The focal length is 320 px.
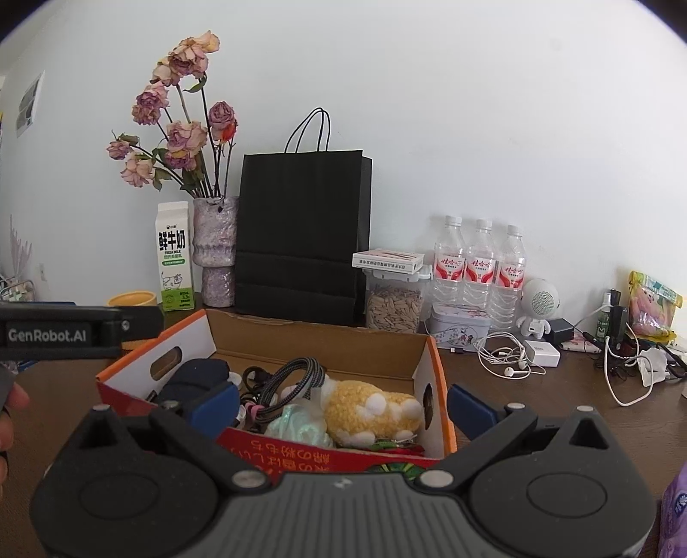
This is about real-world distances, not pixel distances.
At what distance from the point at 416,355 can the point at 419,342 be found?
0.065 feet

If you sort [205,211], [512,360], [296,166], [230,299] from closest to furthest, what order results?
[512,360] < [296,166] < [205,211] < [230,299]

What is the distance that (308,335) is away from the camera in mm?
430

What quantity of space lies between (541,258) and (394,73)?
496 mm

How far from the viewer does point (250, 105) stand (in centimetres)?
62.0

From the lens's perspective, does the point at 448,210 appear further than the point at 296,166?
Yes

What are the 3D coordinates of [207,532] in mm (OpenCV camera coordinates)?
(-22, 36, 39)

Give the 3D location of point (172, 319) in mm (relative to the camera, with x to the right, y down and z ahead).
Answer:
(-352, 20, 589)

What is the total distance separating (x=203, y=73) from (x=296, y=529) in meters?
0.584

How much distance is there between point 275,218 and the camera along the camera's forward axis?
0.579 m

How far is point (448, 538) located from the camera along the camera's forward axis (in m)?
0.039

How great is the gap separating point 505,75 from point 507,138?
151mm

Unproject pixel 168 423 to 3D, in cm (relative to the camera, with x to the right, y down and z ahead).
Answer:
(-4.7, 3.0, 7.2)

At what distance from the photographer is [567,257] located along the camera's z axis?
55.2 centimetres

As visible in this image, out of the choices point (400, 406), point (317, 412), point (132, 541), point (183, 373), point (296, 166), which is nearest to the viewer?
point (132, 541)

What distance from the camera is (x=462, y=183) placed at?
57.1 cm

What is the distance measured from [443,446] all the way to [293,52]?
2.629 ft

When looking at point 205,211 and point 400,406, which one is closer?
point 400,406

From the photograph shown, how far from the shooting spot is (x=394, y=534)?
0.135 feet

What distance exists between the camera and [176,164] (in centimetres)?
50.4

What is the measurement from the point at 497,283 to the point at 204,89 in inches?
33.22

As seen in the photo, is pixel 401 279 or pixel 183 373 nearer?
pixel 183 373

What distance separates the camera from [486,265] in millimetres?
561
